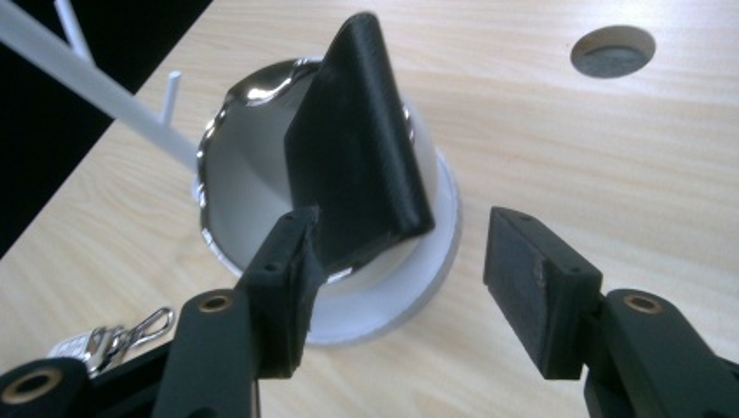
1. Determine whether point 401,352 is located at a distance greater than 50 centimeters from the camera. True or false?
False
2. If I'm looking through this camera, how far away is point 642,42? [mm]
266 millimeters
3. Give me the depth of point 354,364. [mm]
232 millimeters
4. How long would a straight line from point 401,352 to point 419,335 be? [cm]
1.5 centimeters
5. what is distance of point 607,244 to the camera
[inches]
8.2 inches
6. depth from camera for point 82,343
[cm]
30.7 centimeters
